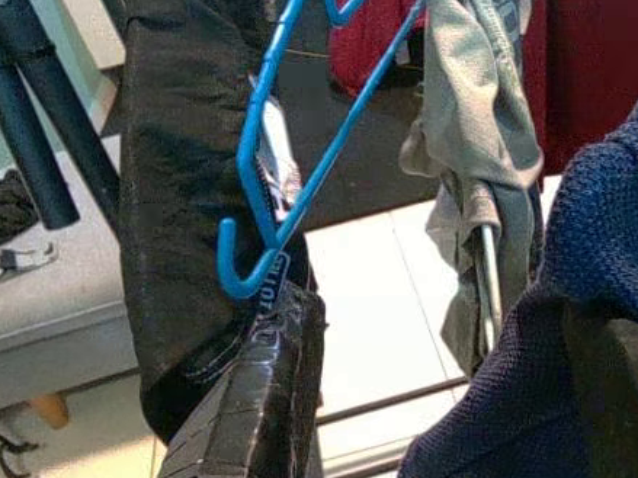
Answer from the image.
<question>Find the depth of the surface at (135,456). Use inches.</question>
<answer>The camera is 39.9 in from the surface at (135,456).</answer>
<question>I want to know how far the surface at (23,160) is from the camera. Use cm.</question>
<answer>28.5 cm, roughly.</answer>
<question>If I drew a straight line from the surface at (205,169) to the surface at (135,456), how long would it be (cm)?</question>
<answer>approx 90.6 cm</answer>
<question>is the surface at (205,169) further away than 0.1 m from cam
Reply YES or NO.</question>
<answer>YES.</answer>
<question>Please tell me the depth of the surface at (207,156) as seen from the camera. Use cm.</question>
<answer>That's 24.0 cm.</answer>
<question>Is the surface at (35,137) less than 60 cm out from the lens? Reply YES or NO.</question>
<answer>YES.</answer>
